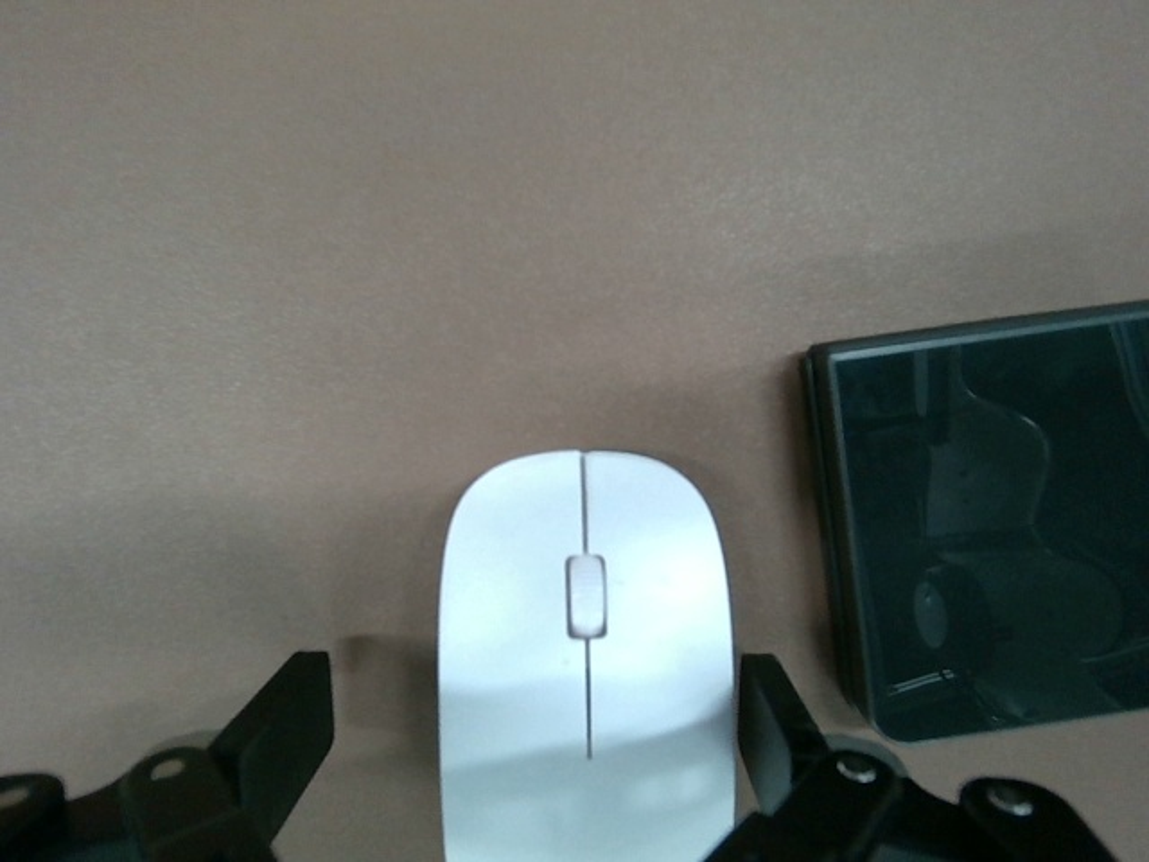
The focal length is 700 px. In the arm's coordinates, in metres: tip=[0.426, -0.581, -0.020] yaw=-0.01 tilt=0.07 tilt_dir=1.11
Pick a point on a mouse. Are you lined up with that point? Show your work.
Mouse: at (584, 647)
Spot straight below the gripper: (536, 701)
Error right in the picture: about 0.010 m
Error up in the picture: about 0.024 m
Picture right, in the arm's axes = (cos(yaw), sin(yaw)) = (cos(-0.01), sin(-0.01)) = (1.000, -0.010)
Picture up, in the arm's axes = (-sin(yaw), cos(yaw)) = (0.010, 1.000)
Move = error right * picture right + error up * picture up = 0.010 * (1.000, -0.010) + 0.024 * (0.010, 1.000) = (0.010, 0.024) m
New position = tip + move = (0.426, -0.581) + (0.010, 0.024) = (0.436, -0.557) m
Length of the move = sqrt(0.010^2 + 0.024^2) = 0.026 m
Lined up (within 0.02 m)? 0.026 >= 0.02, so no
